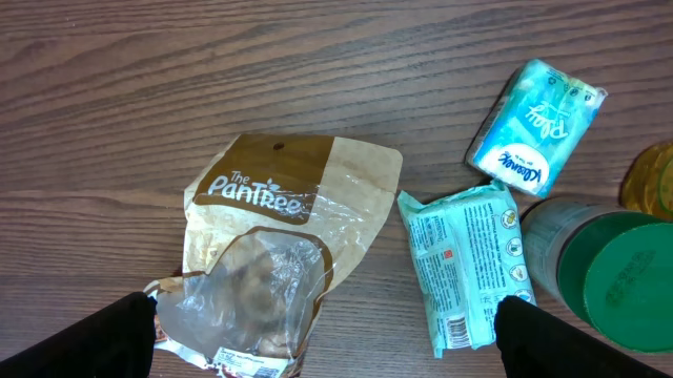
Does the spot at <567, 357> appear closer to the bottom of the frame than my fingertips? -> Yes.
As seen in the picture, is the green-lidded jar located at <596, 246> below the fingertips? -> No.
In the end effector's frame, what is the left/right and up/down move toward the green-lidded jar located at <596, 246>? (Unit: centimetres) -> Go 12.9 centimetres to the right and 2.4 centimetres down.
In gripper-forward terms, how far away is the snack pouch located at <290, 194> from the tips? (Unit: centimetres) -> About 10.7 centimetres.
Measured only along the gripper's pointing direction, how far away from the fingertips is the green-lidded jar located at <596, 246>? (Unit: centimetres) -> Around 6.8 centimetres to go.
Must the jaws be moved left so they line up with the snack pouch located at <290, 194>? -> Yes.
